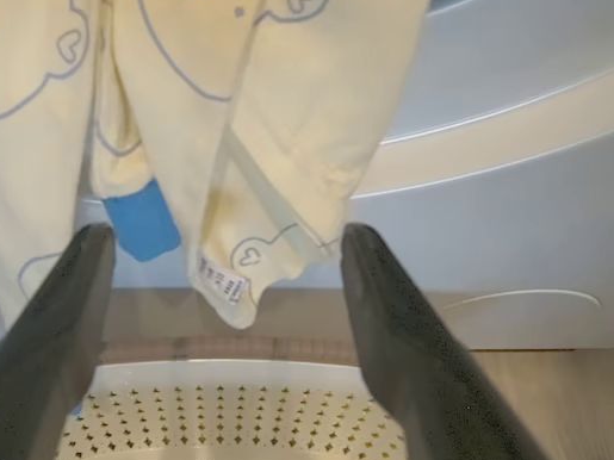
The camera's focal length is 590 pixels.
The camera's distance to the clothes located at [185, 41] comes out to 15.8 centimeters.
The z-distance from the camera to the point at [235, 218] is 21.9 centimeters.
Measured from the camera, the closer of the point at [439, 93] and the point at [113, 26] is the point at [113, 26].
Along the camera's viewing axis, the point at [148, 443] is 40.1 centimeters out.
Seen from the camera, the point at [95, 44] lies at a depth of 15.5 centimeters.
The estimated distance from the point at [113, 26] to the clothes located at [185, 41] is 2.2 centimeters.
The estimated distance from the point at [235, 218] to the point at [289, 7] is 8.7 centimeters.
